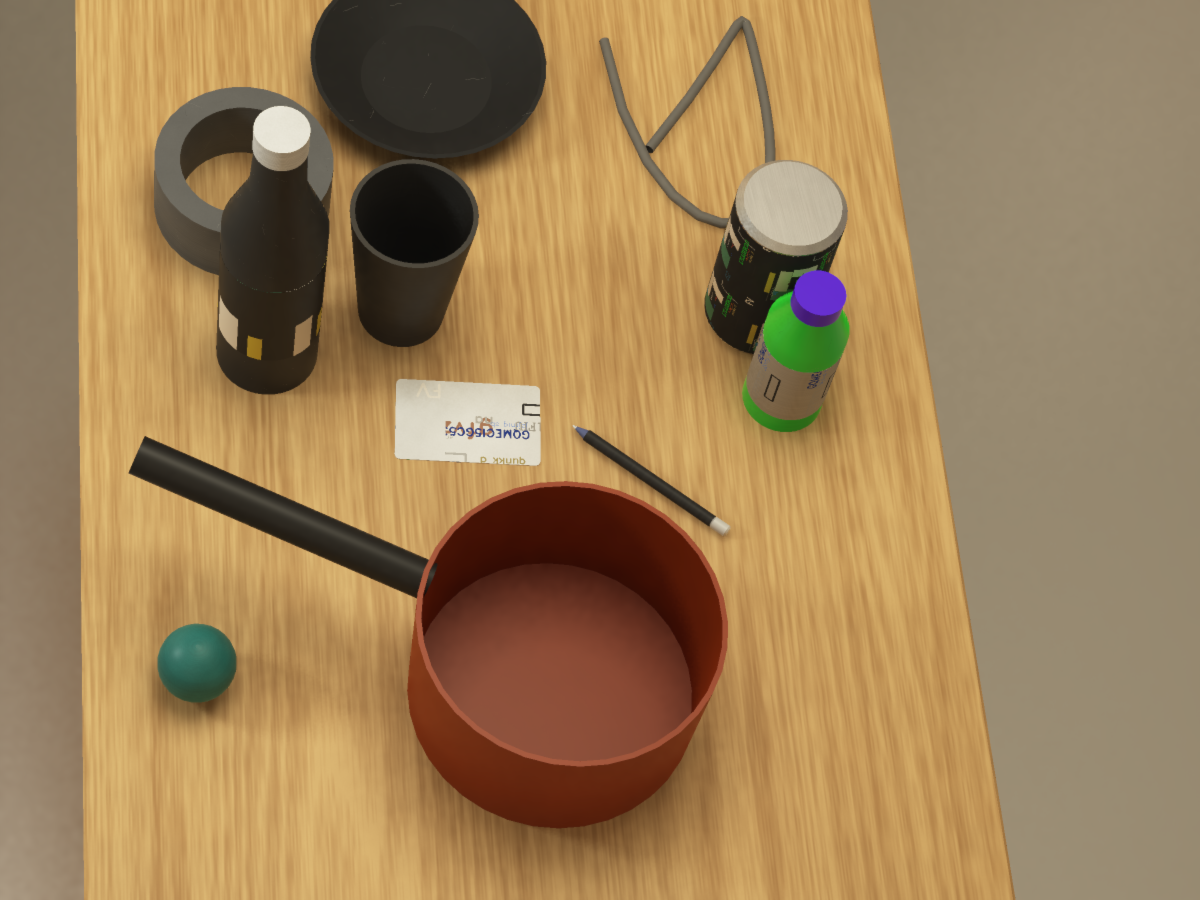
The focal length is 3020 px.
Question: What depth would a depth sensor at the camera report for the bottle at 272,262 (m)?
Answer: 1.66 meters

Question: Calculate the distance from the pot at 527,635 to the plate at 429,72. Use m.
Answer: 0.39 meters

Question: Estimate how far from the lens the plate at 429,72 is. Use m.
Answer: 1.90 meters

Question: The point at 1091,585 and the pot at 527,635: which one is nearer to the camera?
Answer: The pot at 527,635

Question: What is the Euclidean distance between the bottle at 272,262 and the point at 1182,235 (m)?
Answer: 1.26 meters

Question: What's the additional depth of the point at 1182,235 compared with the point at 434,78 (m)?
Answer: 0.80 meters

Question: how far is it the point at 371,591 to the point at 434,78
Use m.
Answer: 0.36 meters

